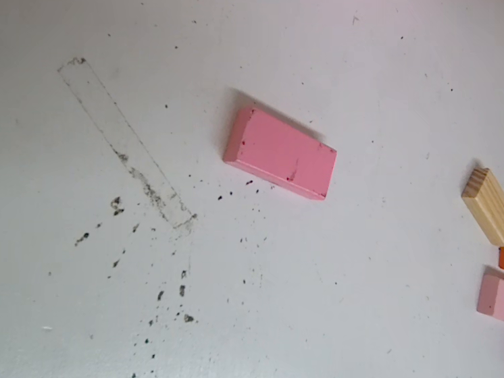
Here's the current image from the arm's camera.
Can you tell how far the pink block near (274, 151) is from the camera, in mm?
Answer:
Approximately 234 mm.
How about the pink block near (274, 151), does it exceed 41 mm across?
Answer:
No.
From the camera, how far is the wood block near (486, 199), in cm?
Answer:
The depth is 35.5 cm.
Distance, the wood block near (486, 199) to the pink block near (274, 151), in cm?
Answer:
~19.8 cm
